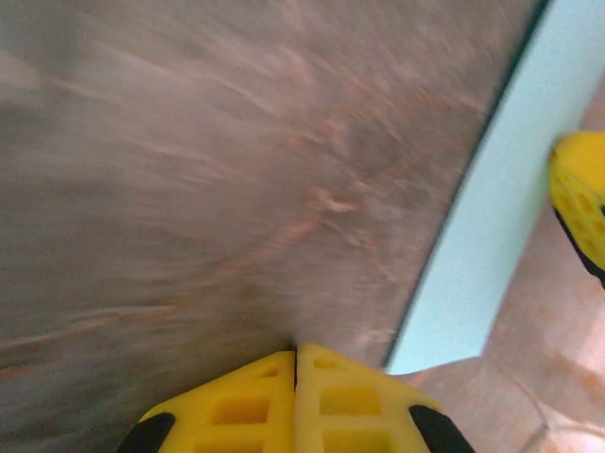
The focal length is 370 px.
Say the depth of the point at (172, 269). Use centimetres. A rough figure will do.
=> It's roughly 6 centimetres from the lens.
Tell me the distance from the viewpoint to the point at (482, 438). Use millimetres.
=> Depth: 282 millimetres.
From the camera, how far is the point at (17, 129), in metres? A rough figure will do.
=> I'd estimate 0.04 metres.
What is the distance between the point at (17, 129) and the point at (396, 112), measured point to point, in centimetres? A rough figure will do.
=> About 7 centimetres.
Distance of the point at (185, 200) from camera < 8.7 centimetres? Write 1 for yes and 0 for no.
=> 1
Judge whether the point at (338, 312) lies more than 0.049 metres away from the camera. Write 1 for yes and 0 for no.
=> 1
